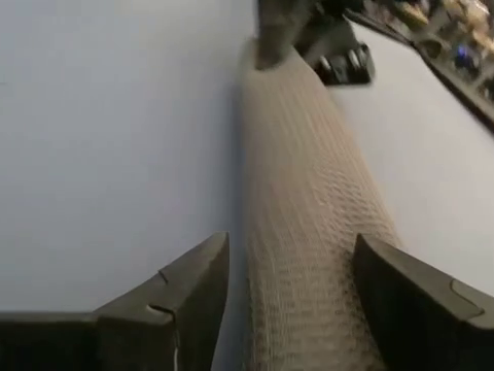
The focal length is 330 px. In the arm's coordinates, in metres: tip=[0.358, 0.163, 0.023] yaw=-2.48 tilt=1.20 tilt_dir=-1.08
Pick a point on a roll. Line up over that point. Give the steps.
Roll: pixel (309, 247)
Going straight down, the gripper lands at: (291, 249)
Offset right in the image ≈ 0.006 m
Offset up in the image ≈ 0.001 m
Image right, in the arm's axes = (cos(yaw), sin(yaw)) = (cos(-2.48), sin(-2.48)) = (-0.789, -0.614)
Image up, in the arm's axes = (-sin(yaw), cos(yaw)) = (0.614, -0.789)
Move = offset right * image right + offset up * image up = 0.006 * (-0.789, -0.614) + 0.001 * (0.614, -0.789) = (-0.004, -0.004) m
Target = tip + move = (0.358, 0.163) + (-0.004, -0.004) = (0.354, 0.159) m
Distance to move = sqrt((-0.004)^2 + (-0.004)^2) = 0.006 m
Lined up before the move (within 0.02 m)? 0.006 < 0.02, so yes
